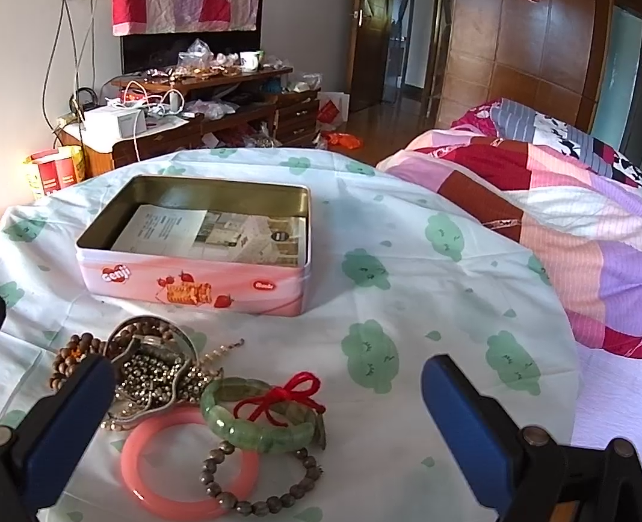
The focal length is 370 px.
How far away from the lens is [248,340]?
0.265 meters

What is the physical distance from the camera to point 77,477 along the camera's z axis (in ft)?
0.473

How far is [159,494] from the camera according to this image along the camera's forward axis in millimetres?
154

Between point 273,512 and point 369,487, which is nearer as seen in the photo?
point 273,512

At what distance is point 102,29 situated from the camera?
1.144 meters

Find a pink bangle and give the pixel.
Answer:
(157, 488)

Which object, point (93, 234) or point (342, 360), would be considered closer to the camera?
point (342, 360)

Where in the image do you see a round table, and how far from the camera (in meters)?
(444, 323), 0.300 meters

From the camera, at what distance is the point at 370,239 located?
1.292ft

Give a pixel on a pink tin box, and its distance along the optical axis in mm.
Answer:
[195,289], 273 mm

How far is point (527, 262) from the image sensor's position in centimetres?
36.7

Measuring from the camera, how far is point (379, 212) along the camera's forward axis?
43.8 cm

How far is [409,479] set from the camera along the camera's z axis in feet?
0.594

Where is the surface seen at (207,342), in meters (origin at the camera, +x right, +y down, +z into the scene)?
(-0.081, 0.060, 0.256)

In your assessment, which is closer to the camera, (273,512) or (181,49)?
(273,512)

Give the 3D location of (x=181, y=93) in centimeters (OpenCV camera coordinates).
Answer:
(-54.4, -67.7, 129.8)

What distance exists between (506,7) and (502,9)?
0.135 ft

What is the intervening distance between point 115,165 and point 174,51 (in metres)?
0.707

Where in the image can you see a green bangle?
(254, 429)

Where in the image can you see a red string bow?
[284,397]

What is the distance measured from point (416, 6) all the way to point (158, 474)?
5.388 m

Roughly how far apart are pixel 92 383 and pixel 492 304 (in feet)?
1.067

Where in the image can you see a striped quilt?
(607, 239)
